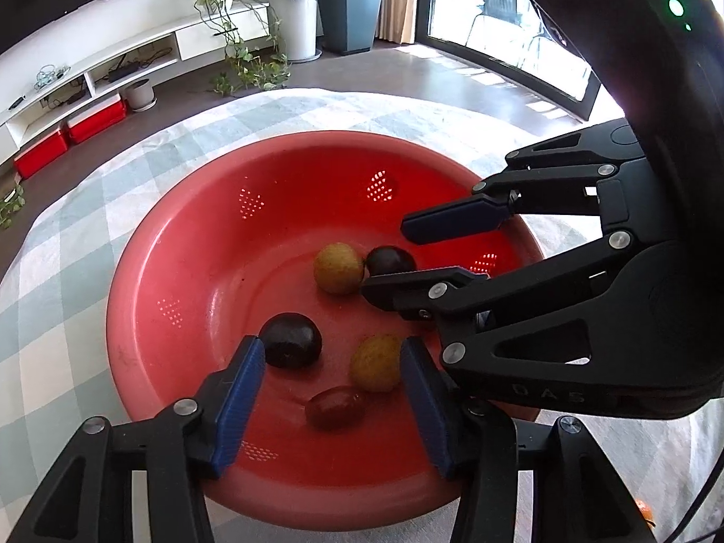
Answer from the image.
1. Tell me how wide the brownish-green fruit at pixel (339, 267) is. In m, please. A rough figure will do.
0.03 m or so.
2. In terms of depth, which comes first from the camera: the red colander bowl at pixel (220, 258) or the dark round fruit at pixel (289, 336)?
Should be the dark round fruit.
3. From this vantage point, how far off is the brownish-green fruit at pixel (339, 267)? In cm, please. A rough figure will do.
About 17 cm.
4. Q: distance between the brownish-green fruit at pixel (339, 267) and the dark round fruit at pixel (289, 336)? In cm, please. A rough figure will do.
I'd say 5 cm.
